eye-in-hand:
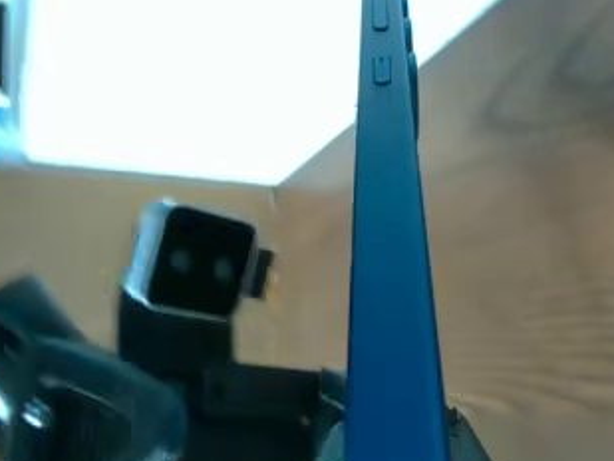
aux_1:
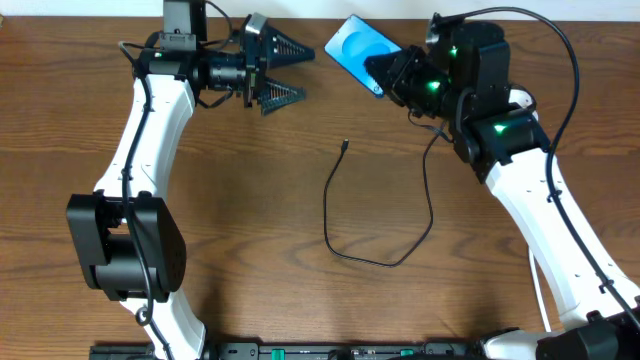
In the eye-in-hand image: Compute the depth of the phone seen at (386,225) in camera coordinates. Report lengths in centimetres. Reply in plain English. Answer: About 9.7 cm from the camera.
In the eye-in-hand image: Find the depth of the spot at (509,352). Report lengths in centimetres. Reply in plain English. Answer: It's roughly 50.7 cm from the lens.
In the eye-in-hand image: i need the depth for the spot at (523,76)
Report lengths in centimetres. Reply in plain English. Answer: Estimated at 51.2 cm.
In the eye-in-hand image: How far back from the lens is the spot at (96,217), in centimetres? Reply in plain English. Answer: 92.8 cm or so.
